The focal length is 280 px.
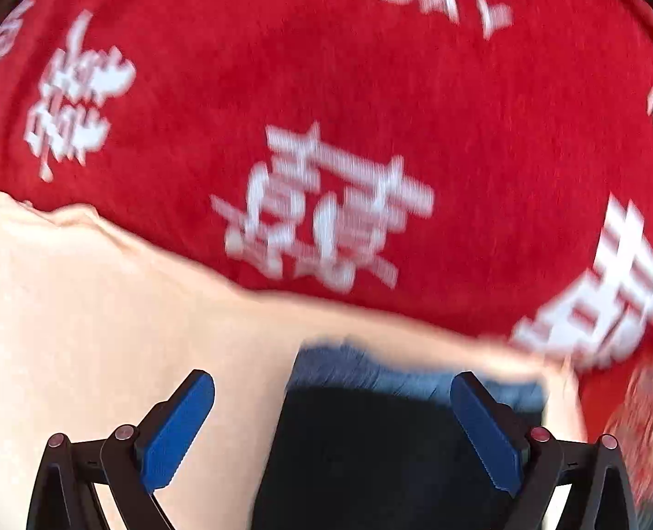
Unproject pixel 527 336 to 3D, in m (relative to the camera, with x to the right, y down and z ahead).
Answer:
(0.253, 0.084, 0.283)

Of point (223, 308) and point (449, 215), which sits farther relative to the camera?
point (223, 308)

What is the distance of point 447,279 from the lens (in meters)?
0.249

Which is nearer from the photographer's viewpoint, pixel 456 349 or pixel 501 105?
pixel 501 105

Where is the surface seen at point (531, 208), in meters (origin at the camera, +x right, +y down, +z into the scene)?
(0.180, -0.055, 0.201)

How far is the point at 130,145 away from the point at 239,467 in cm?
31.5

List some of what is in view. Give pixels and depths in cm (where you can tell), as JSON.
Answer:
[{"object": "waistband", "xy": [374, 363], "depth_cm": 20.8}, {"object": "pants", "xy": [374, 478]}, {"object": "towel", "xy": [75, 321]}]

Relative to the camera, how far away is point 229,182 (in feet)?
0.778

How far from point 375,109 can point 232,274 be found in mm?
210

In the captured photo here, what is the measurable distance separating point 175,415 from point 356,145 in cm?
20.8

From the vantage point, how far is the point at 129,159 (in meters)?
0.218

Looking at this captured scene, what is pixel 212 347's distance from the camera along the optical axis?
0.856ft

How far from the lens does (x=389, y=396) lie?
189 millimetres

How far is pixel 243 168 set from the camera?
0.756 feet

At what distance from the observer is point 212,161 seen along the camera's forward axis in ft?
0.744

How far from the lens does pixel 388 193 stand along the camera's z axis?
21.4 centimetres

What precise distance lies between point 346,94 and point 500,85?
129 millimetres

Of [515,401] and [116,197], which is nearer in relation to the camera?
[515,401]
